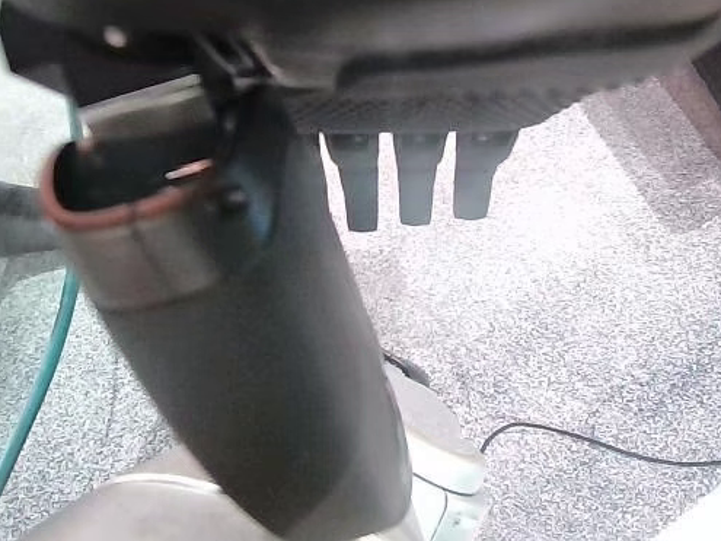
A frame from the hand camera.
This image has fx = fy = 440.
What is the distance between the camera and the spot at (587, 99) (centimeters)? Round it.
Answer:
Approximately 63 centimeters.
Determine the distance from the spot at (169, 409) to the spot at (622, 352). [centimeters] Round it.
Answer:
Approximately 65 centimeters.
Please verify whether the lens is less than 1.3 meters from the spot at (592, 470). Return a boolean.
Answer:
True
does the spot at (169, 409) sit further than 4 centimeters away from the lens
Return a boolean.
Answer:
True
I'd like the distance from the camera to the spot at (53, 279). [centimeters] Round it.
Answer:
Approximately 61 centimeters.
